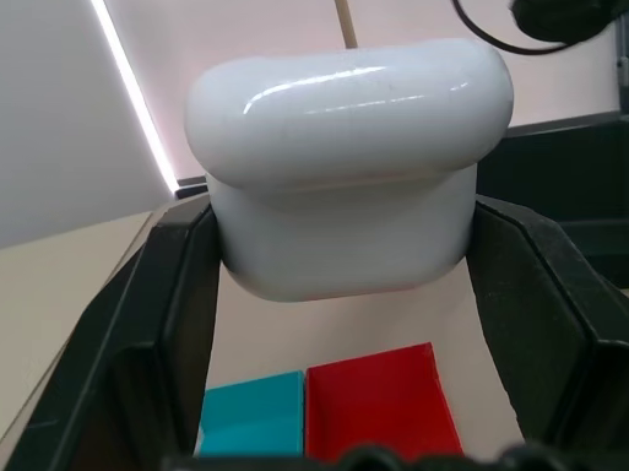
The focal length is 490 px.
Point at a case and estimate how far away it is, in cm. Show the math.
Pixel: (348, 184)
Edge pixels: (208, 186), (478, 160)
Apparent size = √((478 - 208)² + (186 - 160)²) = 271 px
Actual size ≈ 4.4 cm
Depth = focal length × actual size / apparent size = 490 × 4.4 / 271 = 8.0 cm
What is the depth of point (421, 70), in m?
0.071
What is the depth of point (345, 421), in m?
0.264
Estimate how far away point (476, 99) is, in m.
0.070
